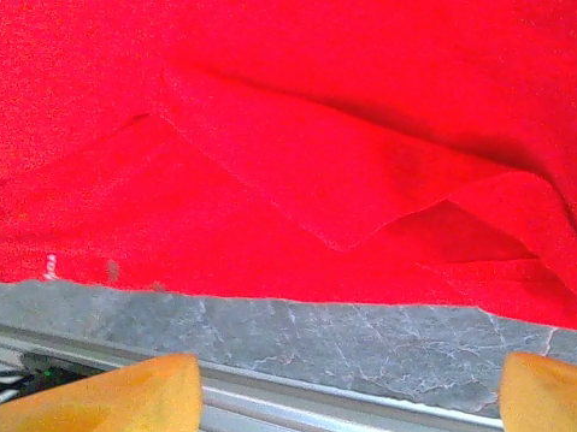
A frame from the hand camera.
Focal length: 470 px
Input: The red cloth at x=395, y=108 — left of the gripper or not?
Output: no
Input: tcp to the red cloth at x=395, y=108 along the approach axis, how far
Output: about 80 mm
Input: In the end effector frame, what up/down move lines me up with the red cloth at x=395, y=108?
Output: 32 mm up
